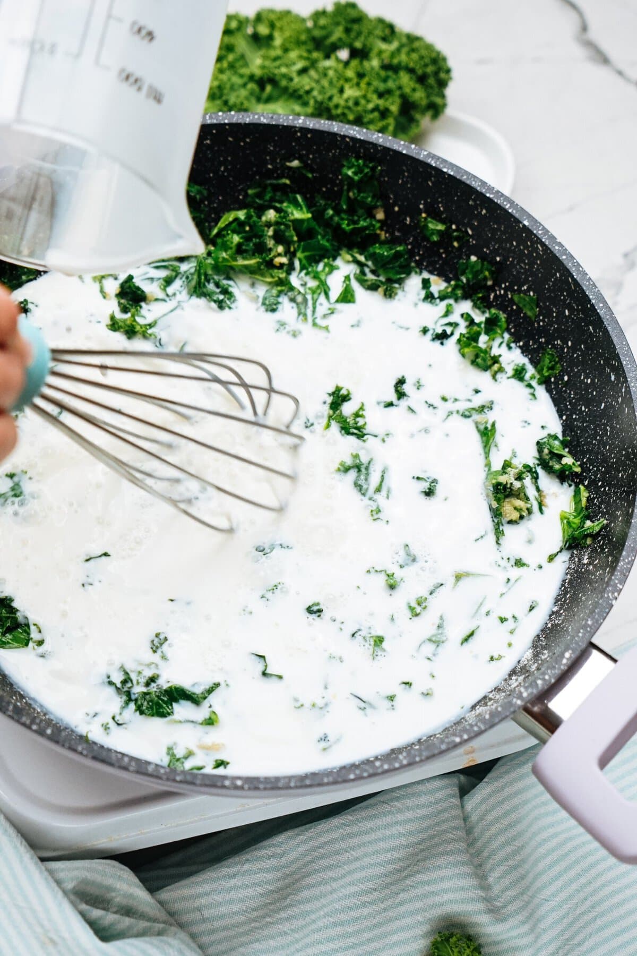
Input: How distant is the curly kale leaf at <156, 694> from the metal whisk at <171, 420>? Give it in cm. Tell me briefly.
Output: About 12.7 cm apart.
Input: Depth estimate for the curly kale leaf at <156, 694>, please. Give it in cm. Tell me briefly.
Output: Maybe 55.8 cm.
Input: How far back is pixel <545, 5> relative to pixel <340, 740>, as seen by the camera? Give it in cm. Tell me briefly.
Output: Around 25.1 cm deeper.
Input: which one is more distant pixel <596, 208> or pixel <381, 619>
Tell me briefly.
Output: That's pixel <596, 208>.
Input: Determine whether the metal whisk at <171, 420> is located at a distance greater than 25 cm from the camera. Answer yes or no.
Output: yes
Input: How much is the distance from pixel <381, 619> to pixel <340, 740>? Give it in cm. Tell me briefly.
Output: It comes to 5.7 cm.
